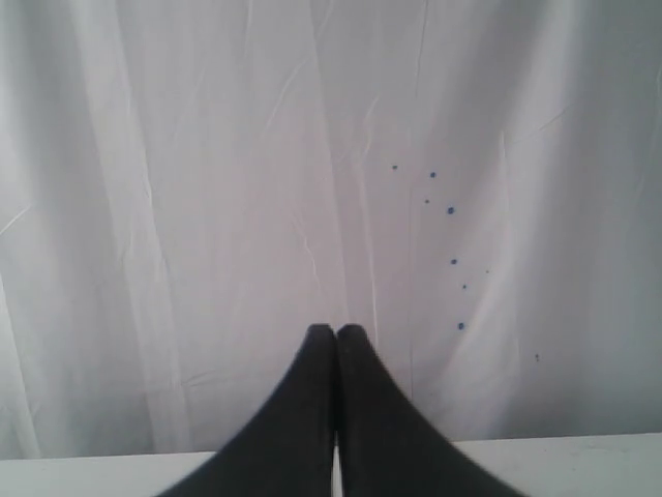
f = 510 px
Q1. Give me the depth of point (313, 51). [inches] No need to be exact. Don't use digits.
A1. twenty-five inches

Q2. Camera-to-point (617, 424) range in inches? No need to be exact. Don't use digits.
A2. thirty-one inches

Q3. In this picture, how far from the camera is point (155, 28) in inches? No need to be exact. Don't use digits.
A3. twenty-five inches

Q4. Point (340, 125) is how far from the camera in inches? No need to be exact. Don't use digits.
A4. twenty-six inches

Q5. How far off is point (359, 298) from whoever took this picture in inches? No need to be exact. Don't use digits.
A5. twenty-eight inches

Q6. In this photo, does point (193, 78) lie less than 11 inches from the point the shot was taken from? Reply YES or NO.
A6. NO

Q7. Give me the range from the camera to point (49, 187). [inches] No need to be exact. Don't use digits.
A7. twenty-seven inches

